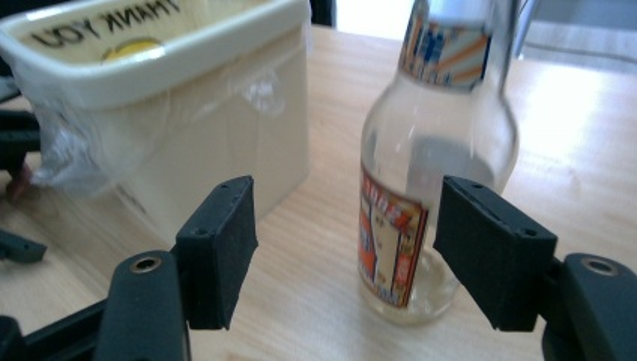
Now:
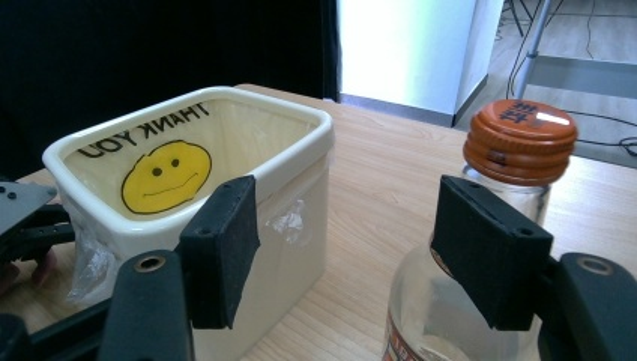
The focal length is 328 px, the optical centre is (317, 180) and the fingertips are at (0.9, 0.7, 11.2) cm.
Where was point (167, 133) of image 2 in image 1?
[135, 29]
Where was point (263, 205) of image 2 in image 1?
[230, 69]
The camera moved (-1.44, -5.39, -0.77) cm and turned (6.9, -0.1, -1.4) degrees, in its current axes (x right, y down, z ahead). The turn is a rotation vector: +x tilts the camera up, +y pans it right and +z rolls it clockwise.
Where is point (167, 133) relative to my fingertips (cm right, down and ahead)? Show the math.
In image 1: (135, 29)
Lens distortion: small
Corrected for the turn = (135, 29) rotated by (-6.9, 0.1, 1.4) degrees = (147, 71)
Disparity in y = 71 − 133 = -62 px
Pixels from centre = 71 − 180 = -109 px
Depth = (focal length × move down − pixels from centre × move ahead) / disparity = (328 × (-5.39) − (-109) × (-0.77)) / (-62) = (-1767.92 − 83.93) / (-62) = -1851.85 / (-62) = 29.9 cm
Right of the camera ≈ -13.8 cm
Down from the camera ≈ -4.3 cm
Offset = (right, down, depth) − fingertips = (-13.8, -4.3, 29.9) − (0.9, 0.7, 11.2) = (-14.7, -5.0, 18.7) cm
Would closing now pinch that exact spot? no
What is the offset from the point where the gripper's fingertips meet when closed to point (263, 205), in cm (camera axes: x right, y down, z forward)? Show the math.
In image 1: (230, 69)
Lens distortion: small
Corrected for the turn = (230, 69) rotated by (-6.9, 0.1, 1.4) degrees = (236, 110)
Disparity in y = 110 − 205 = -95 px
Pixels from centre = 110 − 180 = -70 px
Depth = (focal length × move down − pixels from centre × move ahead) / disparity = (328 × (-5.39) − (-70) × (-0.77)) / (-95) = (-1767.92 − 53.9) / (-95) = -1821.82 / (-95) = 19.2 cm
Right of the camera = (x − centre x) × depth / focal length = (263 − 317) × 19.2 / 328 = -3.2 cm
Down from the camera = (y − centre y) × depth / focal length = (205 − 180) × 19.2 / 328 = 1.5 cm
Offset = (right, down, depth) − fingertips = (-3.2, 1.5, 19.2) − (0.9, 0.7, 11.2) = (-4.1, 0.8, 8.0) cm
Would closing now pinch that exact spot? no
